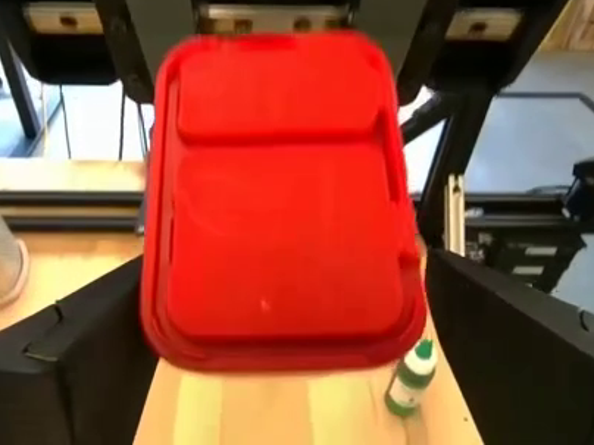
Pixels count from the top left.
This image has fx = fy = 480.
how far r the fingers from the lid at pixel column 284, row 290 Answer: 3.3 cm
